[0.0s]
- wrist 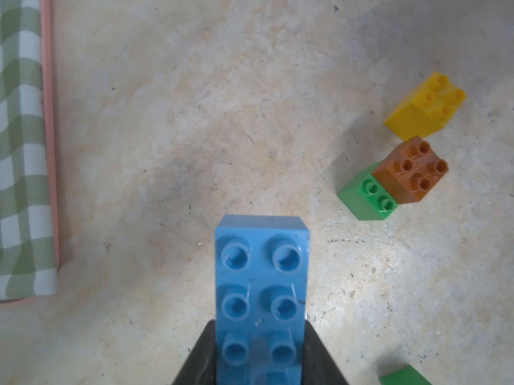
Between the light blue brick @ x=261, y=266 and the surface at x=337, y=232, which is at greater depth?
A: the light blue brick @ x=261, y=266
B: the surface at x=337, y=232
B
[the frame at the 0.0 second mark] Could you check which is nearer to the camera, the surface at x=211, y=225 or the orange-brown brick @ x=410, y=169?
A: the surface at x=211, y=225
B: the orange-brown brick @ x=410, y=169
B
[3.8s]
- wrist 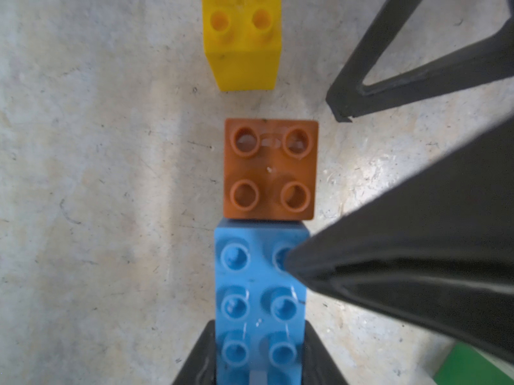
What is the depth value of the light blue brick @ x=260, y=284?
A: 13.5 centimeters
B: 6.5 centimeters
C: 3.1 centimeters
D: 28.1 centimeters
B
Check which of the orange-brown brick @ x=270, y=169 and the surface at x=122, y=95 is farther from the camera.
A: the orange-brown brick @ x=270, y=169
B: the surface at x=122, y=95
B
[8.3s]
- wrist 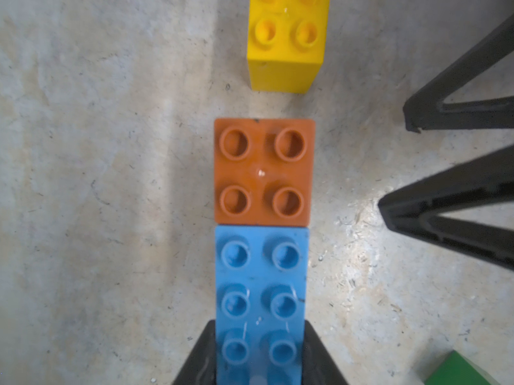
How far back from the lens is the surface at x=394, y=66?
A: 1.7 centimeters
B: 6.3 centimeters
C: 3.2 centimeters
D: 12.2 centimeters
D
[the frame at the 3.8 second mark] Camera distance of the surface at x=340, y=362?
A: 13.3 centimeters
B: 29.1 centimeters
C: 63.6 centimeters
A
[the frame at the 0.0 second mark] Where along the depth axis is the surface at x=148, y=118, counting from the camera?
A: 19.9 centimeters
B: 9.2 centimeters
A
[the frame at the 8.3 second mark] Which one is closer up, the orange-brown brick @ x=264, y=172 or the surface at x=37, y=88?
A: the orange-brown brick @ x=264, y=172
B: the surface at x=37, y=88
A
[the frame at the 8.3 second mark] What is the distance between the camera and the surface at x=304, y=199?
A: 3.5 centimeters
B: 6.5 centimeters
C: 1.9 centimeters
B
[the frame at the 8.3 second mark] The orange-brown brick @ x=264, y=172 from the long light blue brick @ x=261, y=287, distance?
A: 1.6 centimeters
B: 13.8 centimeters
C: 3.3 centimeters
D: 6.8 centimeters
C
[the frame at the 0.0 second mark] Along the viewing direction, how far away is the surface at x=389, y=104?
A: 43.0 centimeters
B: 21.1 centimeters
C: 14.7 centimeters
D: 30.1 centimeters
B
